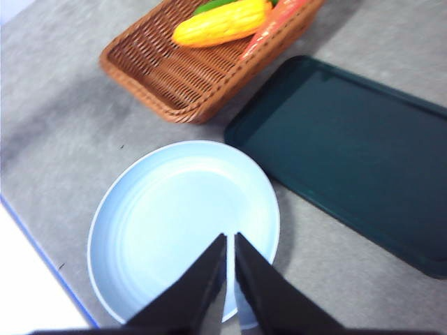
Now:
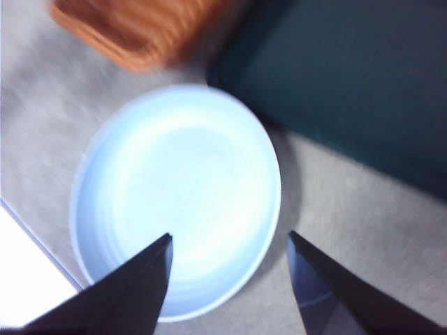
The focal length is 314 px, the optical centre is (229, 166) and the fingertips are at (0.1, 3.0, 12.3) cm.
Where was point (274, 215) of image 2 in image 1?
[271, 254]
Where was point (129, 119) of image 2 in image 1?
[156, 160]
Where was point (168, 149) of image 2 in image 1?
[185, 189]
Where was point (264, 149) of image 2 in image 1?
[267, 198]
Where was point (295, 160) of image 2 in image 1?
[290, 213]
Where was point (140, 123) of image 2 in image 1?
[164, 164]
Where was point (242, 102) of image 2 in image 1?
[251, 159]
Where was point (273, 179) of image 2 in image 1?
[273, 221]
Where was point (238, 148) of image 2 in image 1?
[244, 195]
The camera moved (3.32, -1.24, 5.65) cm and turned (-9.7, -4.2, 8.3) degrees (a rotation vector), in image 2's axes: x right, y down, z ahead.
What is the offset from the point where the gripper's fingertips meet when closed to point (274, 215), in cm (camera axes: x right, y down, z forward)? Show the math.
In image 1: (271, 254)
Lens distortion: small
Corrected for the turn = (271, 254) rotated by (9.7, 4.2, -8.3) degrees = (301, 191)
Disparity in x = 301 - 274 = 27 px
Pixels from centre = 301 - 229 = 72 px
Depth = (focal length · move right - pixels from centre · move ahead) / disparity = (314 · 3.32 - 72 · 5.65) / 27 = (1042.48 - 406.8) / 27 = 635.68 / 27 = 23.5 cm
Right of the camera = (x - centre x) · depth / focal length = (274 - 229) · 23.5 / 314 = 3.4 cm
Down from the camera = (y - centre y) · depth / focal length = (215 - 166) · 23.5 / 314 = 3.7 cm
From the fingertips = (right, down, depth) - fingertips = (3.4, 3.7, 23.5) - (0.1, 3.0, 12.3) = (3.3, 0.7, 11.2) cm
Between the fingers? no
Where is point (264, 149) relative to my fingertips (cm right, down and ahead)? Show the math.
In image 1: (267, 198)
Lens distortion: small
Corrected for the turn = (267, 198) rotated by (9.7, 4.2, -8.3) degrees = (291, 137)
Disparity in x = 291 - 264 = 27 px
Pixels from centre = 291 - 229 = 62 px
Depth = (focal length · move right - pixels from centre · move ahead) / disparity = (314 · 3.32 - 62 · 5.65) / 27 = (1042.48 - 350.3) / 27 = 692.18 / 27 = 25.6 cm
Right of the camera = (x - centre x) · depth / focal length = (264 - 229) · 25.6 / 314 = 2.9 cm
Down from the camera = (y - centre y) · depth / focal length = (149 - 166) · 25.6 / 314 = -1.4 cm
From the fingertips = (right, down, depth) - fingertips = (2.9, -1.4, 25.6) - (0.1, 3.0, 12.3) = (2.8, -4.4, 13.3) cm
Between the fingers? no
